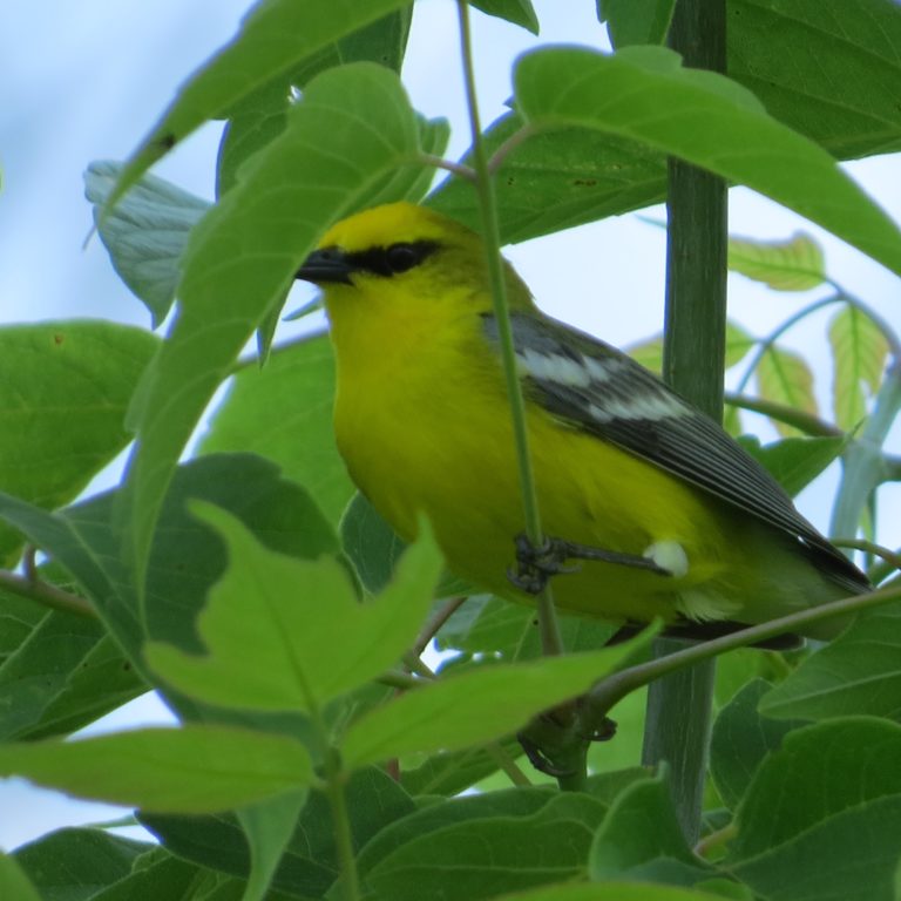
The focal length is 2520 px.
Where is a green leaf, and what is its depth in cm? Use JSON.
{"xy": [258, 257], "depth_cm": 35.6}
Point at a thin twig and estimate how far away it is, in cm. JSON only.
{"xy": [749, 638], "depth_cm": 41.3}
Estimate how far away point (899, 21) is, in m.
0.479
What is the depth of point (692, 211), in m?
0.475
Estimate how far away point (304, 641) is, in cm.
31.6
